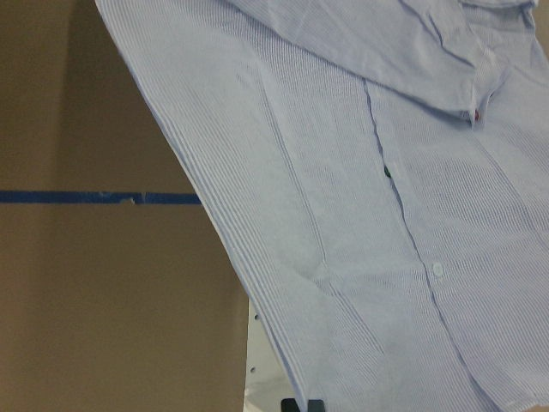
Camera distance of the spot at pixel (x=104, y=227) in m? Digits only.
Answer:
0.319
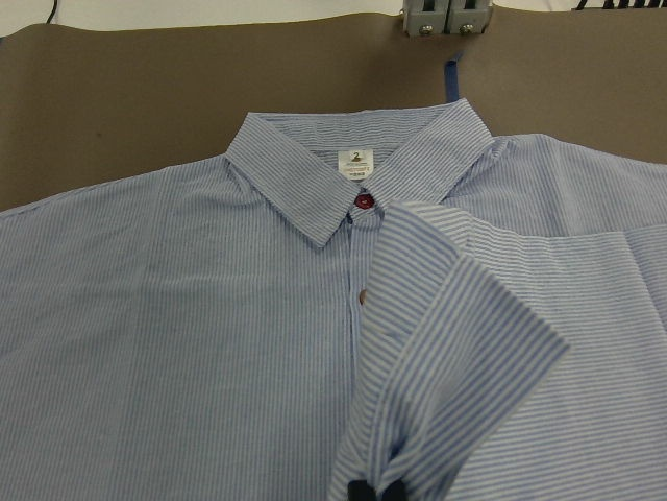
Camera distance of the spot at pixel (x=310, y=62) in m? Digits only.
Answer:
0.397
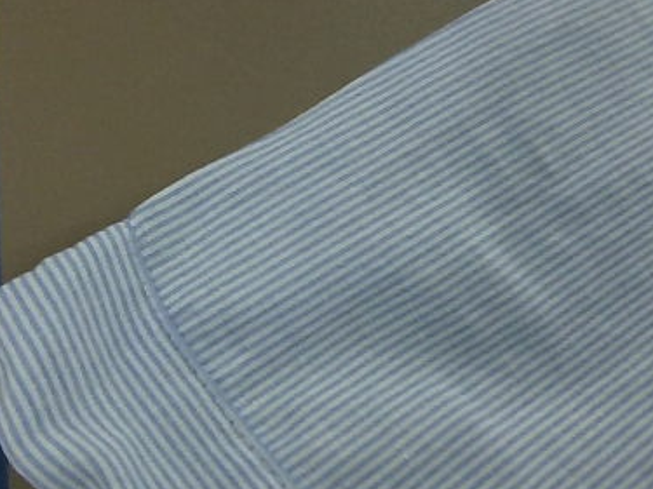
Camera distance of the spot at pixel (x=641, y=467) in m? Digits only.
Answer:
0.196
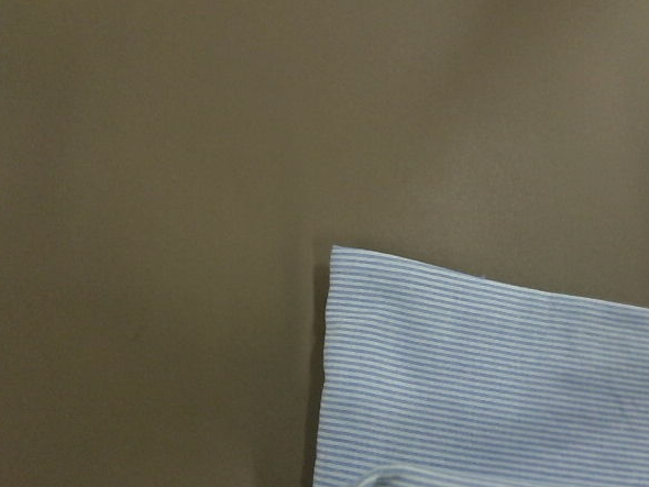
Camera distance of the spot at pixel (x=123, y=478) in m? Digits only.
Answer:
0.183
